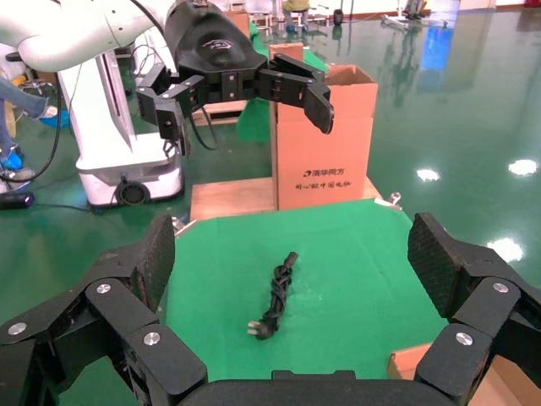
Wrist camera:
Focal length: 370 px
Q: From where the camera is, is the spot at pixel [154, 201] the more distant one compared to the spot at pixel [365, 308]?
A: yep
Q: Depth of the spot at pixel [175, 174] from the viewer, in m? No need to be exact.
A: 2.13
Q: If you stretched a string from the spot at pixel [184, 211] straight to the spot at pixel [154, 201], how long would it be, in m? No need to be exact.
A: 0.24
